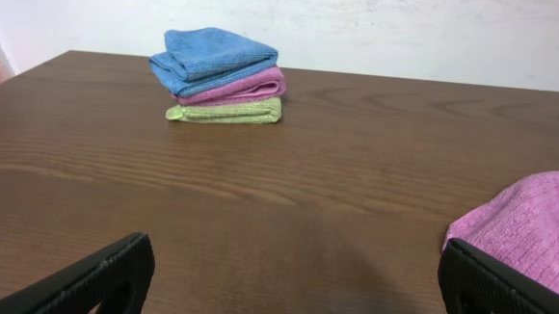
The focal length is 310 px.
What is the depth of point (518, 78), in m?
0.592
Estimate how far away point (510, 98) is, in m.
0.539
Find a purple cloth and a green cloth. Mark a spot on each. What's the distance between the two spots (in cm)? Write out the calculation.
Purple cloth: pixel (260, 87), depth ≈ 44.9 cm
Green cloth: pixel (260, 112), depth ≈ 43.2 cm
Gap across the image ≈ 3.7 cm
Depth gap = 44.9 - 43.2 = 1.7 cm
Total distance = sqrt(gap across the image^2 + depth gap^2) = sqrt(3.7^2 + 1.7^2) = 4.1 cm
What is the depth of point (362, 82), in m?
0.569
